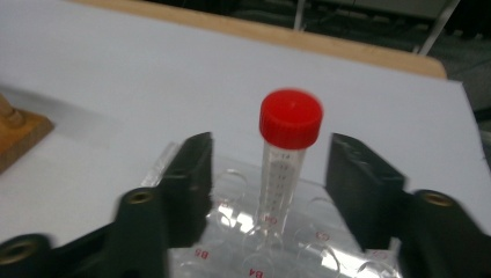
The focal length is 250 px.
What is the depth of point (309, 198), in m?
0.20
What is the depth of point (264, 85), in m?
0.30
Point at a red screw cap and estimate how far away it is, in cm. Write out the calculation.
Pixel: (291, 118)
Edges: (259, 119), (321, 119)
Apparent size = 321 - 259 = 62 px
Real size ≈ 2.0 cm
Distance = focal length × real size / apparent size = 250 × 2.0 / 62 = 8.1 cm
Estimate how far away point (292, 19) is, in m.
1.84
